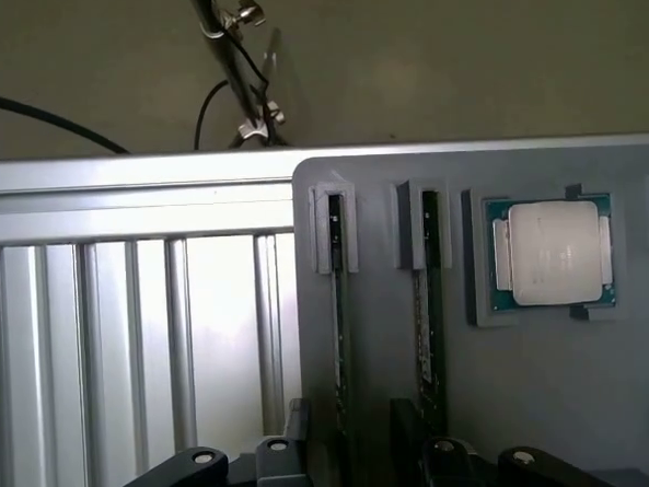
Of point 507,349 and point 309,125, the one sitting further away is point 309,125.
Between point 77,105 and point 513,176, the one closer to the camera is point 513,176.
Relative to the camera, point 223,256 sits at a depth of 19.2 centimetres.
